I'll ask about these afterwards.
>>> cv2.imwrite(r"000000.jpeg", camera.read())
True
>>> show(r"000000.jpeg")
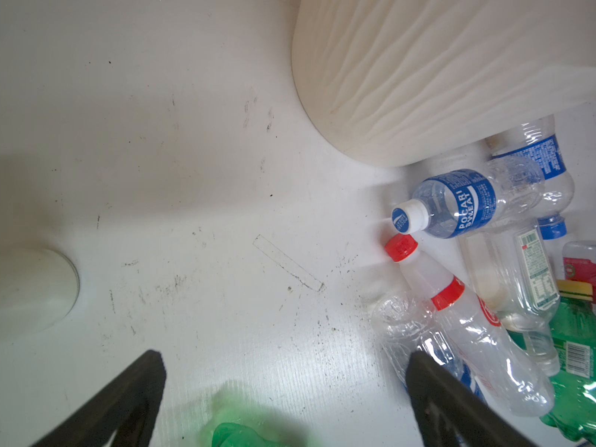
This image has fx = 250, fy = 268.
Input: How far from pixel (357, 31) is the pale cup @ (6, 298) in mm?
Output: 266
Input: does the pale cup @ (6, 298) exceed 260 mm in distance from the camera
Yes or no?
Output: No
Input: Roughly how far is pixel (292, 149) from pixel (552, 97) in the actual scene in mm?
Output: 191
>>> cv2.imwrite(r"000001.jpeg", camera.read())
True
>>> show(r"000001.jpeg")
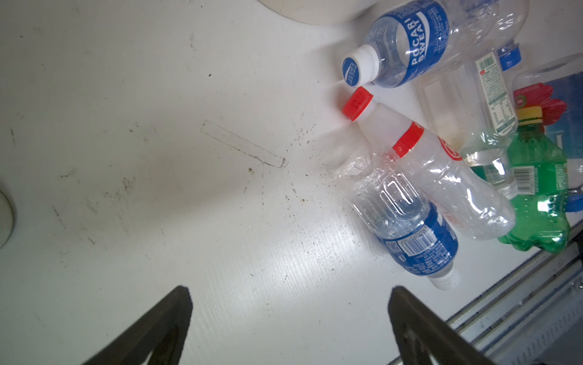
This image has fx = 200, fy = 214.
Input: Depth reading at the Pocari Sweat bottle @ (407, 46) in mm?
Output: 175
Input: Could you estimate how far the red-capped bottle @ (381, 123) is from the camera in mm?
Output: 201
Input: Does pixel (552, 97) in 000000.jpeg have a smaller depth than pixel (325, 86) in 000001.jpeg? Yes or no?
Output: Yes
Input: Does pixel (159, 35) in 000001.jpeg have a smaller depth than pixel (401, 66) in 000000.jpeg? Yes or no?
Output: No
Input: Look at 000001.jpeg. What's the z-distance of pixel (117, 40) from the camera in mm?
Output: 175
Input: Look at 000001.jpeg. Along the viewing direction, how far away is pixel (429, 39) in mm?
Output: 177
